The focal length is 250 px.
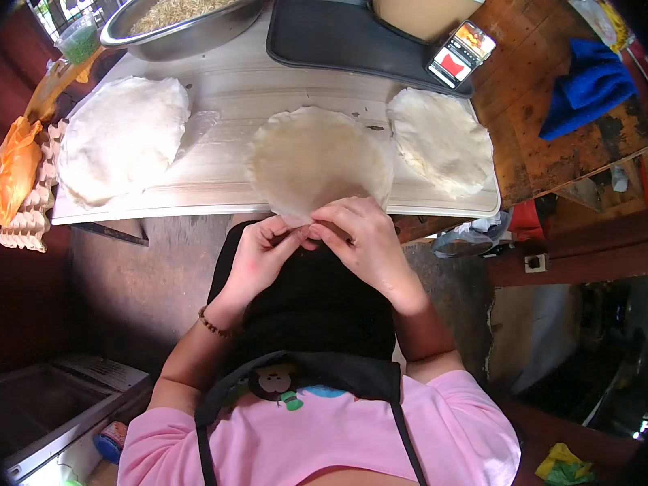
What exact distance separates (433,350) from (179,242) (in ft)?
3.472

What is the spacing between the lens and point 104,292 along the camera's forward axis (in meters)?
0.850

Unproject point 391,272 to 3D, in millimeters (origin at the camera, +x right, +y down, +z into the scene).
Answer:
(74, 32, 267)

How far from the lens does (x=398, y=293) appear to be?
0.280m

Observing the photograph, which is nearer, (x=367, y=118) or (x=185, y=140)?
(x=185, y=140)

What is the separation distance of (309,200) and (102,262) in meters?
1.246

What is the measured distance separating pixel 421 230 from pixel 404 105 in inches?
17.18

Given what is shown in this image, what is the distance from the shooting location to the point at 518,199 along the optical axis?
34.6 cm

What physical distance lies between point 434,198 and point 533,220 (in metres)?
0.607

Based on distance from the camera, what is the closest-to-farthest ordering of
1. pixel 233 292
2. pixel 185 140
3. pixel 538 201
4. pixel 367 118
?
1. pixel 233 292
2. pixel 185 140
3. pixel 367 118
4. pixel 538 201

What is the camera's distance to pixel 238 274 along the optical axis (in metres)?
0.270

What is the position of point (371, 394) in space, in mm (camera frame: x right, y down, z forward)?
(49, 150, 211)

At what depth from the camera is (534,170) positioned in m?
0.293

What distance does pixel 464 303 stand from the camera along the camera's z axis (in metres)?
1.160

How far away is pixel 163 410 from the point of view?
18.4cm

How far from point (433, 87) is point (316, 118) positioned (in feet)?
0.893

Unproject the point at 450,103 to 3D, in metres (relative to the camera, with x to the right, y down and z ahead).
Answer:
(0.250, -0.271, 0.383)

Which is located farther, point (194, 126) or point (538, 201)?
point (538, 201)

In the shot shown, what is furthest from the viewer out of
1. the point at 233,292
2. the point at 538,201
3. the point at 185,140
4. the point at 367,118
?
the point at 538,201

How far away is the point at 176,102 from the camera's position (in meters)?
0.258

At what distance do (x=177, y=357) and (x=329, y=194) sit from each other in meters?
0.318

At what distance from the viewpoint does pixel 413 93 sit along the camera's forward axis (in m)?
0.361

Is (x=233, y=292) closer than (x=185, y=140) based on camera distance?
Yes
